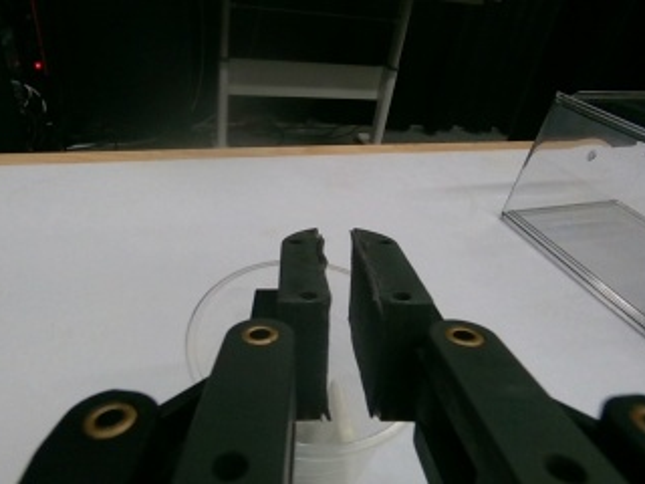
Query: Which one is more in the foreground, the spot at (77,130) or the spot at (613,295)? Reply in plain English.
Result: The spot at (613,295) is closest.
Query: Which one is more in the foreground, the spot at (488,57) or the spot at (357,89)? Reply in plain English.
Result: The spot at (357,89) is closest.
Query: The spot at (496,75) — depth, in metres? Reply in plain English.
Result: About 2.4 meters.
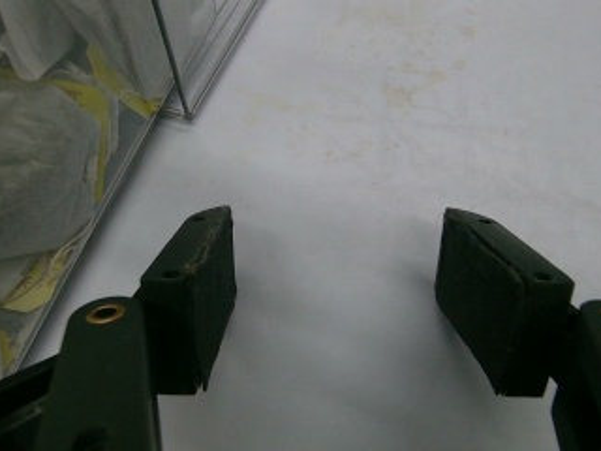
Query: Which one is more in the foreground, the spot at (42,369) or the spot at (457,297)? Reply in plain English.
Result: The spot at (42,369) is closest.
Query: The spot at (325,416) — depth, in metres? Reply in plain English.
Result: About 0.1 meters.
